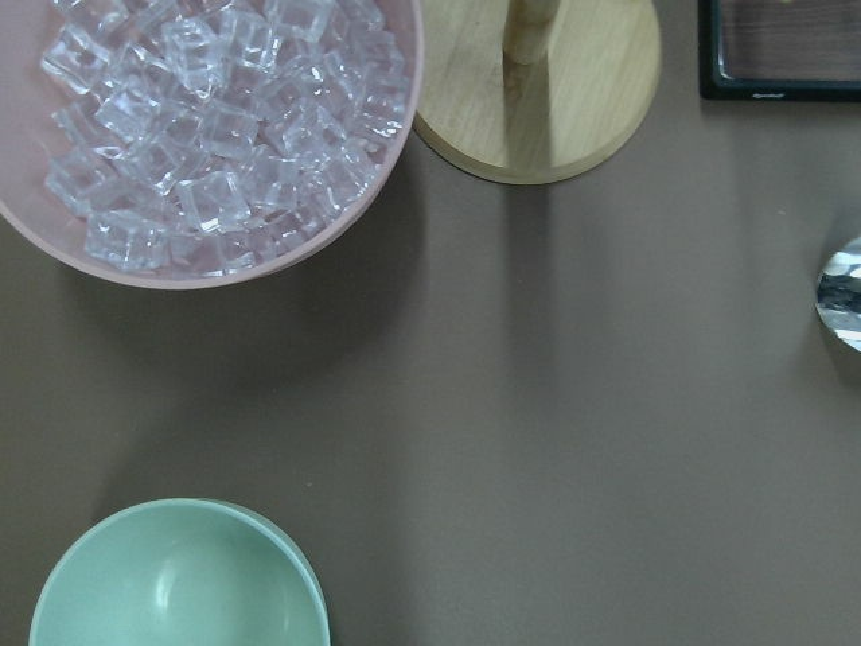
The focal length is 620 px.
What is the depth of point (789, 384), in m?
0.341
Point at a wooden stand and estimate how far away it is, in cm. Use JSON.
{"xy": [536, 113], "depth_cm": 34.2}
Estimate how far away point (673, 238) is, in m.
0.347
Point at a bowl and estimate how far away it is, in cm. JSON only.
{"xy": [175, 571], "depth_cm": 33.8}
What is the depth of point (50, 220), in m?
0.271
